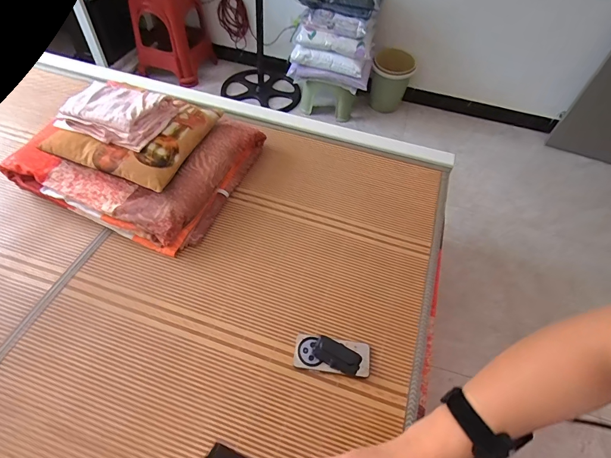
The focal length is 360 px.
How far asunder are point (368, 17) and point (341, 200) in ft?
4.98

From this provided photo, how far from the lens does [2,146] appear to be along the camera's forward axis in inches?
49.74

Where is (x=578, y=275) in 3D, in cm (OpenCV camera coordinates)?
(110.8, 18.7, 146.6)

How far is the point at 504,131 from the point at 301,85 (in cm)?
130.6

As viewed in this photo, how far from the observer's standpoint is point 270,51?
2.62 metres

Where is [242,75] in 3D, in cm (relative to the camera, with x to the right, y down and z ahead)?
(-44.6, -109.3, 256.4)

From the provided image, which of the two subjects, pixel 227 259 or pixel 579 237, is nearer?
pixel 227 259

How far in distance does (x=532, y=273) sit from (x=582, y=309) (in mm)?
205

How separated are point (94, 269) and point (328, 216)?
670 millimetres

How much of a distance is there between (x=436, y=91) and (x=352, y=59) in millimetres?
648

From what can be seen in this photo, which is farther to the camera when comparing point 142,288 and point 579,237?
point 579,237

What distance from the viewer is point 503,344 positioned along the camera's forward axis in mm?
1307

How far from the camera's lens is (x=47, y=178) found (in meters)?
1.03

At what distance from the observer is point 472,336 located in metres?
1.34

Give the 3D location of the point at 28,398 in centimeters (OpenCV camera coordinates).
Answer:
(-58.7, 35.9, 76.5)

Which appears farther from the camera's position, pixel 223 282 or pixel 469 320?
pixel 469 320

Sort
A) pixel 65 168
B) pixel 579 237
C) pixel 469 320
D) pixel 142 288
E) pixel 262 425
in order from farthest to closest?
pixel 579 237
pixel 469 320
pixel 65 168
pixel 142 288
pixel 262 425

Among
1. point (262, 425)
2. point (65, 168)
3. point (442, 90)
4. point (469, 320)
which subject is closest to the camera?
point (262, 425)

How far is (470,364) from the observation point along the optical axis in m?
1.24

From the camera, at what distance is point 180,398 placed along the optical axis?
2.606 feet

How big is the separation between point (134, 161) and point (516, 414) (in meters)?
0.98

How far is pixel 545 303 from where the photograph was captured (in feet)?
4.57

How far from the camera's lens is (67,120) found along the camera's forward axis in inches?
40.39
